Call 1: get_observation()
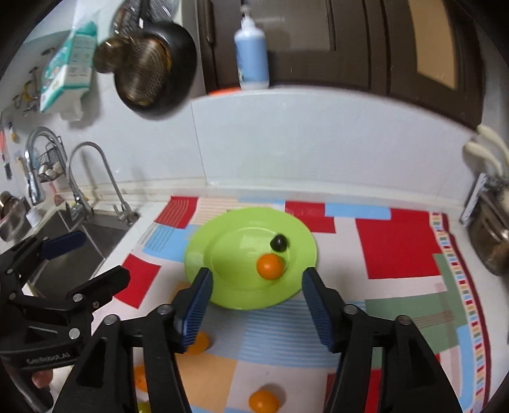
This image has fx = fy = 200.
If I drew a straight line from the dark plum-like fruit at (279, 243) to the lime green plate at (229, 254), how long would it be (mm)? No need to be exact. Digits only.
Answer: 87
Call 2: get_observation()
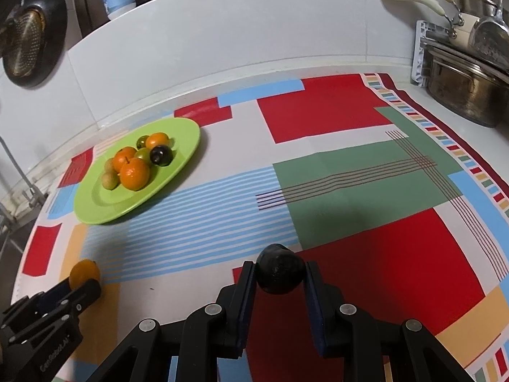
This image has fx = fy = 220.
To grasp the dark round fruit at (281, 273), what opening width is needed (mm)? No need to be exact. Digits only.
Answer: 25
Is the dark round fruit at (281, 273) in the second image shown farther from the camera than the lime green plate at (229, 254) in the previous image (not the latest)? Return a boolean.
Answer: False
